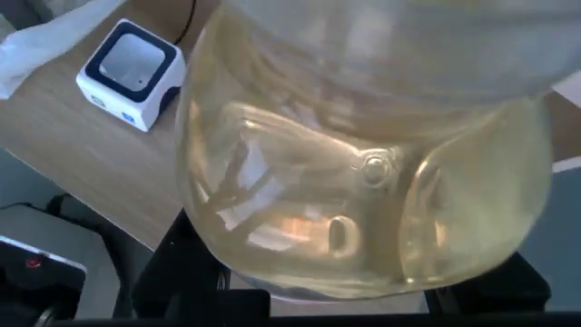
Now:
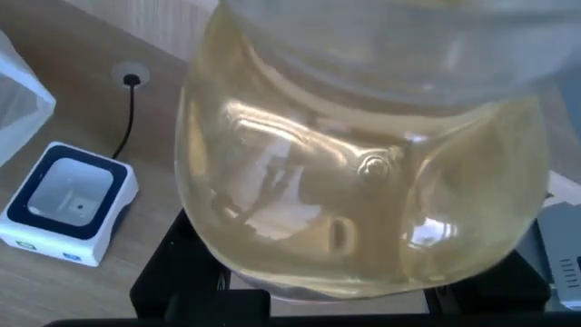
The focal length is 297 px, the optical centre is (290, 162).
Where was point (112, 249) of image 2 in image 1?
[160, 121]
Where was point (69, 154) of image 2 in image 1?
[133, 31]
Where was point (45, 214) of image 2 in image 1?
[111, 77]
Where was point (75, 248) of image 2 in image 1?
[130, 109]
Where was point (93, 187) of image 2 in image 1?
[149, 62]
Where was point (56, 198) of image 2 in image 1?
[120, 65]
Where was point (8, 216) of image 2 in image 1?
[85, 71]
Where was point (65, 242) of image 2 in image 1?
[124, 103]
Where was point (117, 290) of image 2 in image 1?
[160, 156]
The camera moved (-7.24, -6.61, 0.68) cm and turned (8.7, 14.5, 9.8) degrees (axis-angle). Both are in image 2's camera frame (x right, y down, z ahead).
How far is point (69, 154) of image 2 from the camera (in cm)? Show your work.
In image 1: (133, 31)
Lens distortion: small
Corrected for the turn = (133, 31) rotated by (-8.7, -14.5, -9.8) degrees = (11, 101)
Shift in x = 11 - 69 = -58 px
Pixels from centre = 11 - 290 = -279 px
Depth = (focal length * move right - pixels from centre * move ahead) / shift = (297 * (-7.24) - (-279) * 0.68) / (-58) = (-2150.28 - (-189.72)) / (-58) = -1960.56 / (-58) = 33.8 cm
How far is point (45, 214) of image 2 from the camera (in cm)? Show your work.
In image 1: (111, 77)
Lens distortion: small
Corrected for the turn = (111, 77) rotated by (-8.7, -14.5, -9.8) degrees = (-17, 155)
Shift in x = -17 - 45 = -62 px
Pixels from centre = -17 - 290 = -307 px
Depth = (focal length * move right - pixels from centre * move ahead) / shift = (297 * (-7.24) - (-307) * 0.68) / (-62) = (-2150.28 - (-208.76)) / (-62) = -1941.52 / (-62) = 31.3 cm
